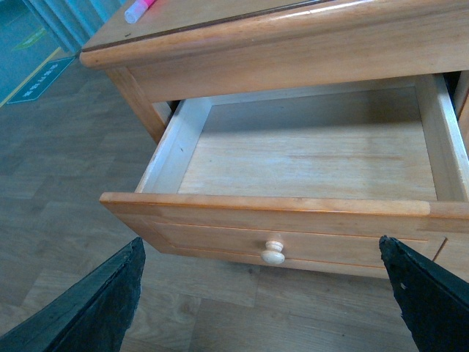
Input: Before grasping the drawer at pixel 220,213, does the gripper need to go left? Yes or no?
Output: yes
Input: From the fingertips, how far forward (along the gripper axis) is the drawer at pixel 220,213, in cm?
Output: 14.6 cm
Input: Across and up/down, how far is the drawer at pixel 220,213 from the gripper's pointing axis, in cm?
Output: left: 2.2 cm, down: 9.5 cm
